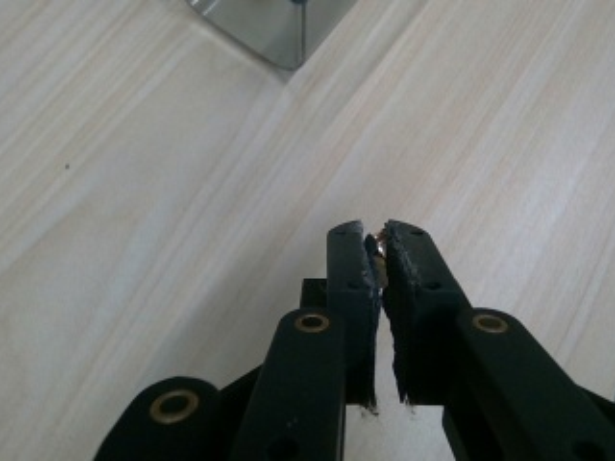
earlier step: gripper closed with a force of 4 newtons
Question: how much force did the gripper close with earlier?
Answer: it closed with a force of 4 newtons.

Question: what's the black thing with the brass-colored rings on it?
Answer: a robot gripper

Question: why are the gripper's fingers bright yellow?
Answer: they aren't, they're black

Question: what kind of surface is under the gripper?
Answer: it's a pale surface with a wood-grain look.

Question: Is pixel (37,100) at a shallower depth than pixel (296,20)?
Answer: No

